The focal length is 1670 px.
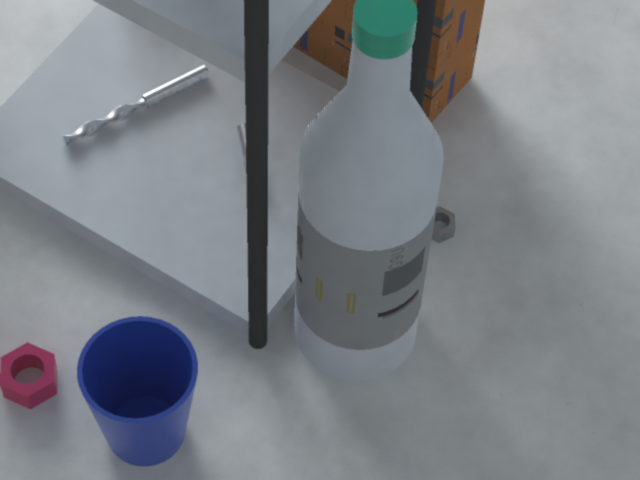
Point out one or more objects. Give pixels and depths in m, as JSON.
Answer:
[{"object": "nut", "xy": [25, 361], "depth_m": 1.006}]

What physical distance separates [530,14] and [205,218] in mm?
291

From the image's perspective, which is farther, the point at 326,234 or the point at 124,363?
the point at 124,363

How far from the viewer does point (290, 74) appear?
44.03 inches

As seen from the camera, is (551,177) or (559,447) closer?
(559,447)

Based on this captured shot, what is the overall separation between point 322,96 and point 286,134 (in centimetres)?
4.0

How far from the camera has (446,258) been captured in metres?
1.06

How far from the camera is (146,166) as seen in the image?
107.5 cm

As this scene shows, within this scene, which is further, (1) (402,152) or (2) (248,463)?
(2) (248,463)

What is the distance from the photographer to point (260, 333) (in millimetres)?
1009

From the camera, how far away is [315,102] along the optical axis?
110.6cm

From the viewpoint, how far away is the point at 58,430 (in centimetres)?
99.2

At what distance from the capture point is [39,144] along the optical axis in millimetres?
1082

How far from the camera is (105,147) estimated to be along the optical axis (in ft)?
3.55

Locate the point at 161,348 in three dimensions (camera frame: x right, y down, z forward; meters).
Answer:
(-0.091, 0.063, 0.960)

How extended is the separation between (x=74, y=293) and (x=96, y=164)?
0.09 metres

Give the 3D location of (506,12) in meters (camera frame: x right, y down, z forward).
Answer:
(0.132, -0.161, 1.175)

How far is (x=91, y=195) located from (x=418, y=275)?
0.787 feet
